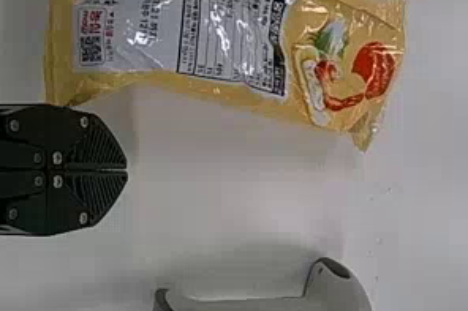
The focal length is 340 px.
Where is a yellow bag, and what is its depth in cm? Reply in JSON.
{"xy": [241, 33], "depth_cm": 18.0}
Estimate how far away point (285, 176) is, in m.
0.274
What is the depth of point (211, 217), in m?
0.249
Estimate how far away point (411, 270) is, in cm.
36.4
